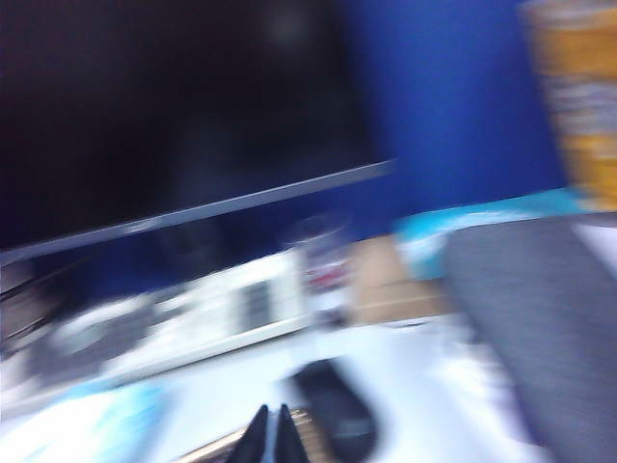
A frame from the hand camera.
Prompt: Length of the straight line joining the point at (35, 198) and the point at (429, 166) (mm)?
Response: 511

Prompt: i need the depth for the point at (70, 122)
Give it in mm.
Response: 499

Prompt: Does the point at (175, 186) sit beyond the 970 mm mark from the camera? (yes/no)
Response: no

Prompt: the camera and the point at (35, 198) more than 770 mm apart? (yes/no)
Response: no

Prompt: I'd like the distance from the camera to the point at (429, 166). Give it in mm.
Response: 599

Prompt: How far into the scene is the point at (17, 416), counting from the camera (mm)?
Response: 550

